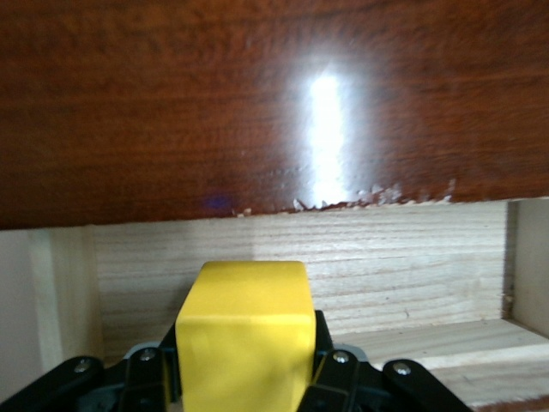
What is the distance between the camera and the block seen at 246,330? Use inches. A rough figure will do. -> 5
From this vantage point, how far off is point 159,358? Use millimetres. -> 115
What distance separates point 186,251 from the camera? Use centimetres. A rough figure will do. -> 22
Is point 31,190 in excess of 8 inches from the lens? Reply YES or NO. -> NO
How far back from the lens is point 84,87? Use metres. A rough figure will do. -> 0.13
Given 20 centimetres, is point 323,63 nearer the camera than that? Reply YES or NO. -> YES
